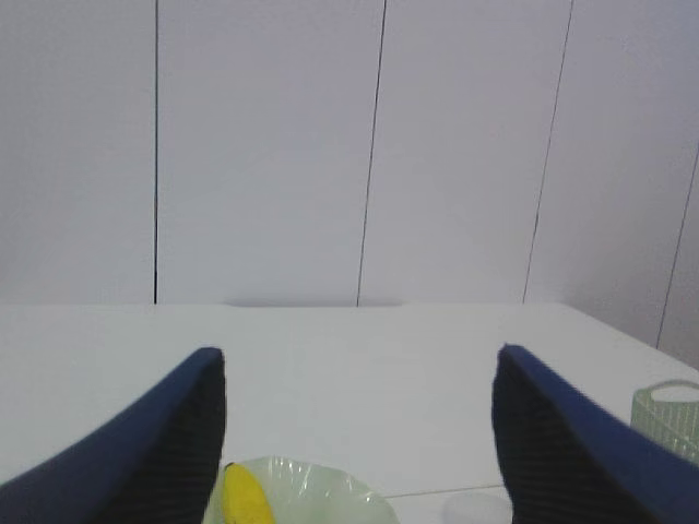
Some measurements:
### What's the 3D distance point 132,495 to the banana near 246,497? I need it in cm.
41.1 centimeters

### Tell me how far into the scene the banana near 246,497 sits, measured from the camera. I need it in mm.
442 millimeters

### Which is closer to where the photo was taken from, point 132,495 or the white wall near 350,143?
Point 132,495

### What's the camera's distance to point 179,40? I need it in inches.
36.2 inches

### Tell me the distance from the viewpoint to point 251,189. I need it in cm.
101.5 centimeters

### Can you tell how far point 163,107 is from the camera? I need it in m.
0.941 meters

